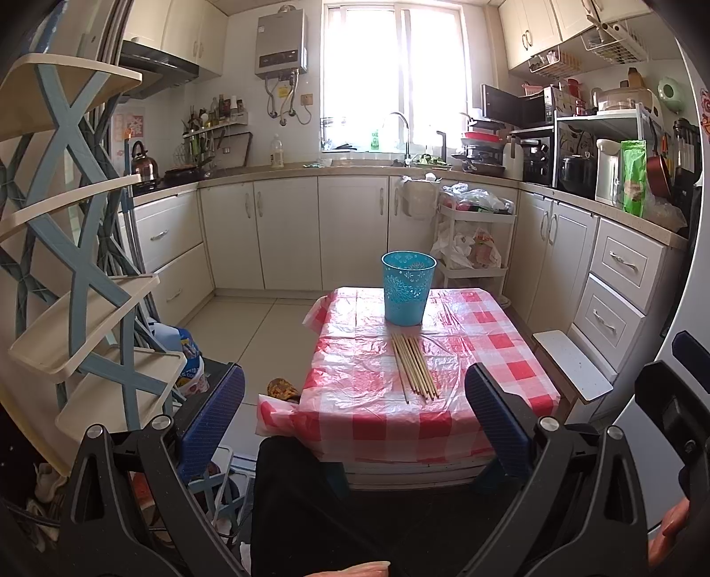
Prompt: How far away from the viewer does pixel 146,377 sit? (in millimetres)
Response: It's 306 millimetres away.

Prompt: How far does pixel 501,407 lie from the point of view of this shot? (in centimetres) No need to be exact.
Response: I'd say 8 centimetres.

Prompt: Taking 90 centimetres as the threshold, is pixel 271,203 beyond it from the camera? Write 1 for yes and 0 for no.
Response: 1

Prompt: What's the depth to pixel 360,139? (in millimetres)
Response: It's 1767 millimetres away.

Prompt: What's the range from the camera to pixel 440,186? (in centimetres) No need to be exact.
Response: Roughly 129 centimetres from the viewpoint.

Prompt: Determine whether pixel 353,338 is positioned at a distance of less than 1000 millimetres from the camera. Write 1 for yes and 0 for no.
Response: 1

